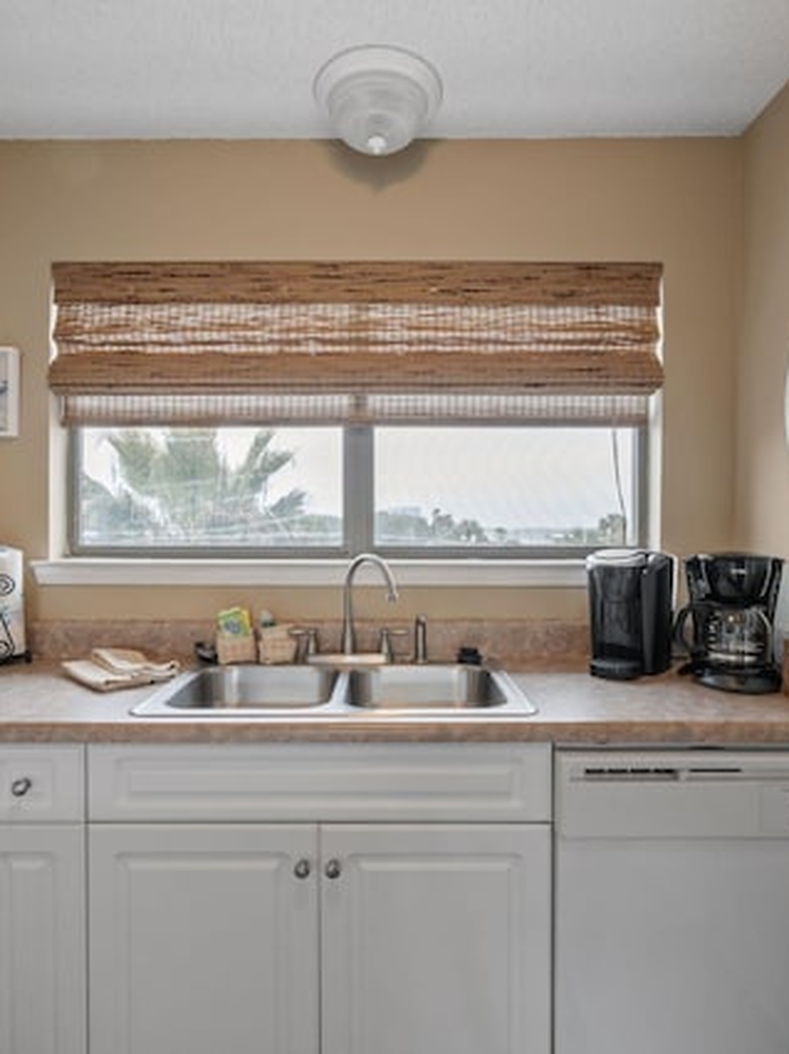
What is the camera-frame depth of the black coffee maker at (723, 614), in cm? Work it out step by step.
Opposite edges: (729, 552), (729, 692)
Actual span across the line of sight: about 34.5 cm
Apparent span = 692 - 552 = 140 px
Focal length: about 640 px
Depth = focal length * actual span / apparent span = 640 * 34.5 / 140 = 157.7 cm
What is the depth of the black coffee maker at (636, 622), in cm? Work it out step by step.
Opposite edges: (630, 549), (630, 679)
Actual span across the line of sight: about 34.5 cm
Apparent span = 679 - 549 = 130 px
Depth = focal length * actual span / apparent span = 640 * 34.5 / 130 = 169.8 cm
